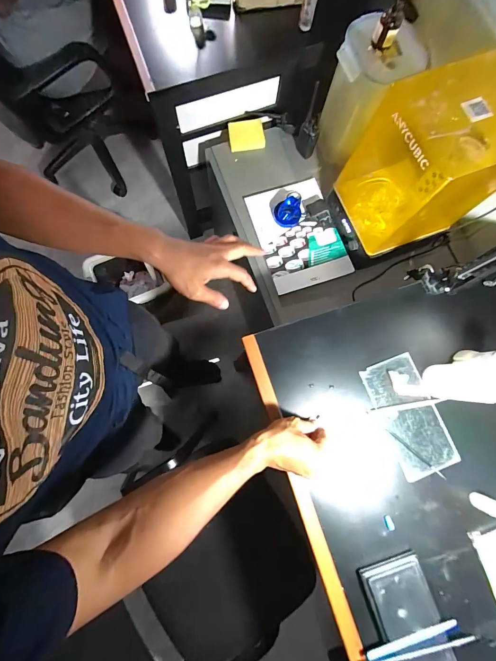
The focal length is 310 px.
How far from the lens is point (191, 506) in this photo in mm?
389

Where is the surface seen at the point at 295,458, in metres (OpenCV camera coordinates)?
(0.067, 0.187, 0.480)

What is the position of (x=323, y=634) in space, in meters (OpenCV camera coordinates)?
(0.315, 1.300, 1.453)

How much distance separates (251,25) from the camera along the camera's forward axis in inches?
27.62

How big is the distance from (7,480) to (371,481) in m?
0.539

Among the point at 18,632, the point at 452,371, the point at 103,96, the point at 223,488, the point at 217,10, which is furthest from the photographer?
the point at 103,96

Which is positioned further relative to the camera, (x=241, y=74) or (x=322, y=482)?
(x=241, y=74)

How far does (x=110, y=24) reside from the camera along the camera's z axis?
786 mm

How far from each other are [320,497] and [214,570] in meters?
0.512

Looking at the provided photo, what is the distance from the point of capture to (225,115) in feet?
2.694

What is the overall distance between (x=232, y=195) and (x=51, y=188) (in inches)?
27.22

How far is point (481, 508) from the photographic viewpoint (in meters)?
0.548

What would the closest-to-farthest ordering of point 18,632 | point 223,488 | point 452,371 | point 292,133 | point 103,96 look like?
1. point 18,632
2. point 223,488
3. point 452,371
4. point 292,133
5. point 103,96

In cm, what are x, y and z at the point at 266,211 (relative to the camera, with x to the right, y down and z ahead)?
(4.6, -33.2, 82.1)

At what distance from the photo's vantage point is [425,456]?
0.572 meters

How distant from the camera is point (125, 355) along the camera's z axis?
0.518 metres

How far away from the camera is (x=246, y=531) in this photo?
0.927m

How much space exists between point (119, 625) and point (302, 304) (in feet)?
2.893

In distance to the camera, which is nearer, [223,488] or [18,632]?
[18,632]

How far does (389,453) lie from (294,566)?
0.513m

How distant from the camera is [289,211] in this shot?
0.779 m

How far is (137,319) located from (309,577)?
0.793m

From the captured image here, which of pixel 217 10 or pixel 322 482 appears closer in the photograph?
pixel 322 482
